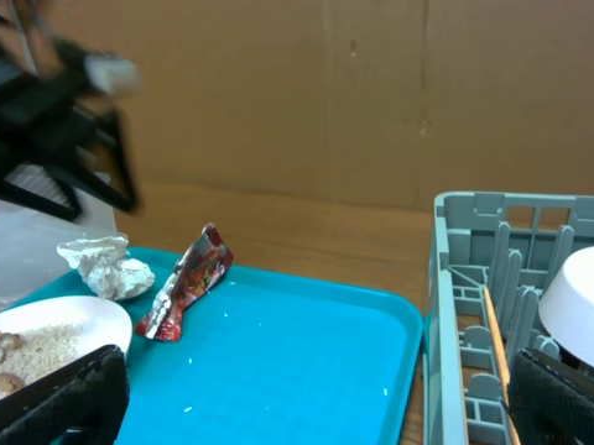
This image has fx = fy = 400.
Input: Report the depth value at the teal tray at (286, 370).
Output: 34.0 cm
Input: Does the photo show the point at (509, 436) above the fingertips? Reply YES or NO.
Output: NO
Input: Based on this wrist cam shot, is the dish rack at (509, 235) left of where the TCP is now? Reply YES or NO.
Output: NO
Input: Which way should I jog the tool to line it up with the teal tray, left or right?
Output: left
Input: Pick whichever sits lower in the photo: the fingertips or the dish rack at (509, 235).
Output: the fingertips
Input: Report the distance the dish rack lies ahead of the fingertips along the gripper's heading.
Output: 29.6 cm
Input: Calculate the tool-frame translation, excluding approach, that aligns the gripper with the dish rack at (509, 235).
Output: 19.5 cm right, 11.3 cm down
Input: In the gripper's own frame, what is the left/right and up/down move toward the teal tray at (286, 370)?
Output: 2.7 cm left, 18.5 cm down
